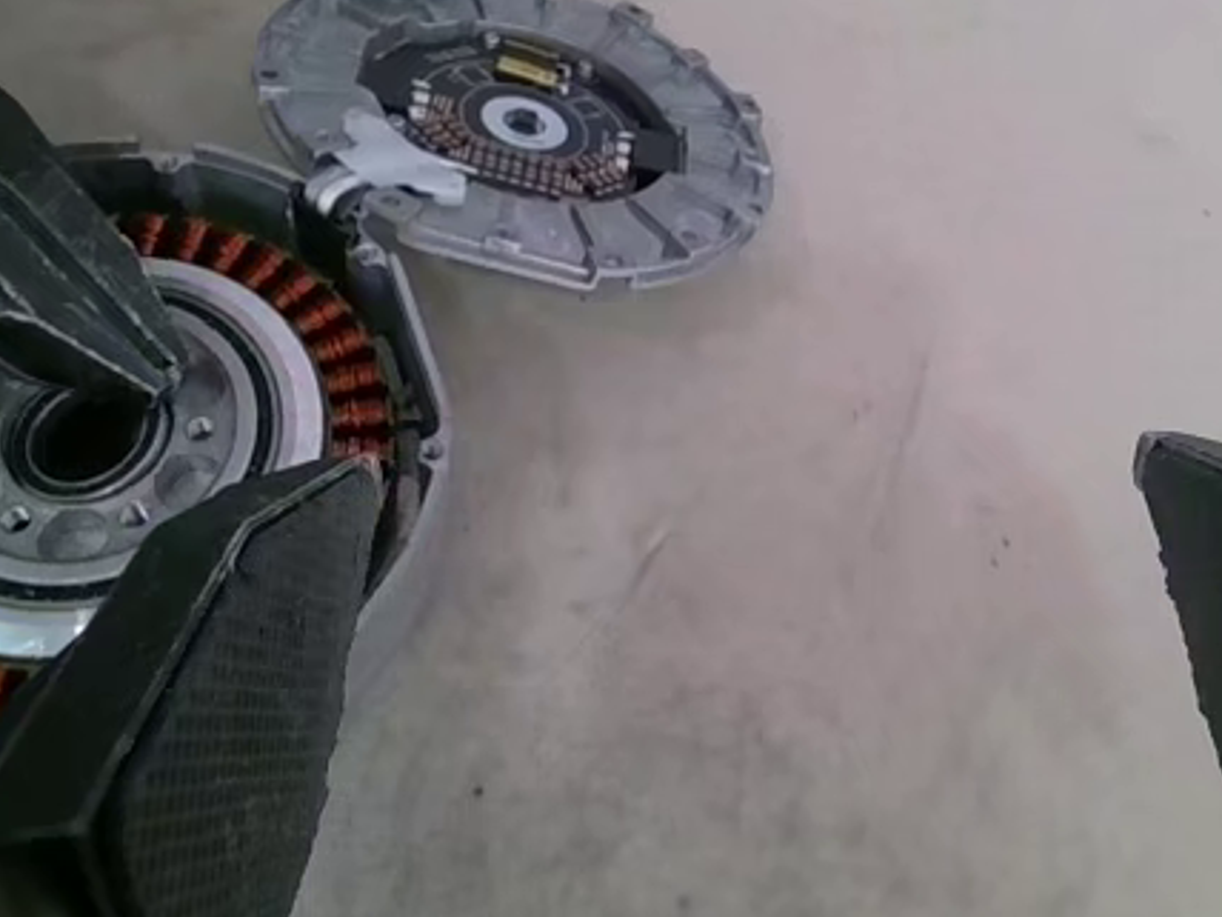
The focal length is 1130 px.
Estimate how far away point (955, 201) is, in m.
0.200
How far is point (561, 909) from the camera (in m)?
0.125
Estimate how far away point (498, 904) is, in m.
0.124
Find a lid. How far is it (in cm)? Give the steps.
Pixel: (515, 124)
Edges: (261, 46), (769, 203)
Apparent span = √((769 − 261)² + (203 − 46)²) = 532 px
Real span ≈ 7.3 cm
Depth = focal length × real span ÷ apparent span = 1130 × 7.3 ÷ 532 = 15.5 cm
